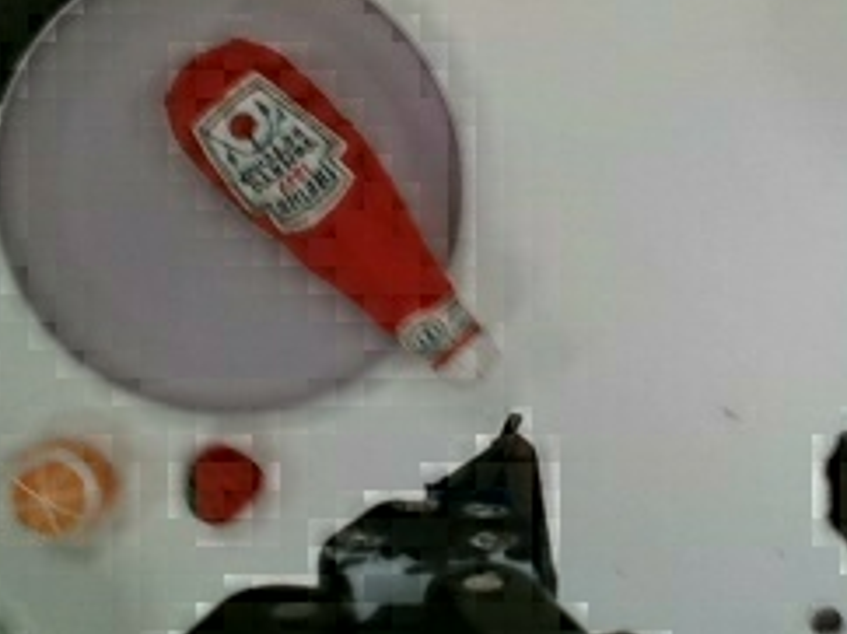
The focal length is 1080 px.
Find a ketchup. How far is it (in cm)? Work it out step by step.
Pixel: (323, 208)
Edge pixels: (194, 62), (486, 355)
Span in the image = √((486 − 194)² + (355 − 62)²) = 414 px
Actual span ≈ 21.0 cm
Distance = focal length × actual span ÷ span in the image = 1080 × 21.0 ÷ 414 = 54.8 cm
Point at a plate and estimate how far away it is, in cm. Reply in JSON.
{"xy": [106, 278], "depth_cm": 56.4}
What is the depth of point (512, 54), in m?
0.574
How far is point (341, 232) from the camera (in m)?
0.531
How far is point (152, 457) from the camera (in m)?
0.574
